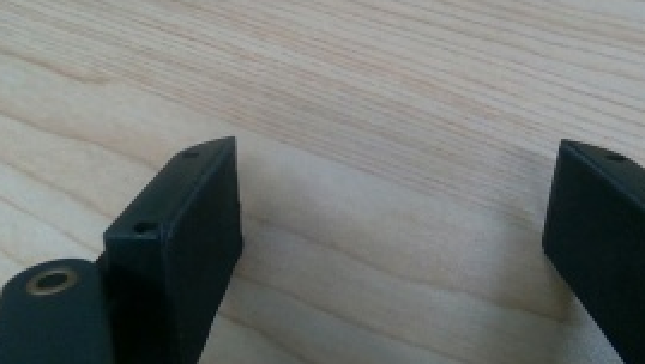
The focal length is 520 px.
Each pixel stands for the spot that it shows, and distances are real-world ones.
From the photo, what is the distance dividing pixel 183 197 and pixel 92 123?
0.205 ft

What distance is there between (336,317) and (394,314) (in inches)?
0.43

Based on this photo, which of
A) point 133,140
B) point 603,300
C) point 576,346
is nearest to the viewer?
point 603,300

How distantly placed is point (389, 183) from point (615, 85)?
6.1 cm

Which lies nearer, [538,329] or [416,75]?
[538,329]

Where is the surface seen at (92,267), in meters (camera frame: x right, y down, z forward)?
(-0.029, 0.011, 0.067)

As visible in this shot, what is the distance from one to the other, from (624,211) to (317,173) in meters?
0.061

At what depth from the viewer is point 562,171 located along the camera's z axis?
0.279 ft

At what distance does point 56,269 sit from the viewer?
67 mm

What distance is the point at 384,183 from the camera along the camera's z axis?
0.369ft

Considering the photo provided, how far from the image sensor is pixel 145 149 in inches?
4.67

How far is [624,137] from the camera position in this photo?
11.5 cm

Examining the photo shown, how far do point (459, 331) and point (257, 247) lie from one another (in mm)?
43

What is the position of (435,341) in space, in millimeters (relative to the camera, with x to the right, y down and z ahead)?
(21, 30, 98)

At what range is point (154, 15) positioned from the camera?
13.6 cm

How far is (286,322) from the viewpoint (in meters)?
0.101

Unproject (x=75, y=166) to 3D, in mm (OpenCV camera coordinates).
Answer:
(-55, -4, 118)

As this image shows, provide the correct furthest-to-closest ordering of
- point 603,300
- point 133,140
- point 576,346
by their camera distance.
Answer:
point 133,140 → point 576,346 → point 603,300

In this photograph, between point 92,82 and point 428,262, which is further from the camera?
point 92,82

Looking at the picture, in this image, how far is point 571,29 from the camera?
0.423 ft

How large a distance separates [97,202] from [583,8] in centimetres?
12.8

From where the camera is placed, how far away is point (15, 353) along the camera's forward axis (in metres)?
0.055

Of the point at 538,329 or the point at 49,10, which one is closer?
the point at 538,329
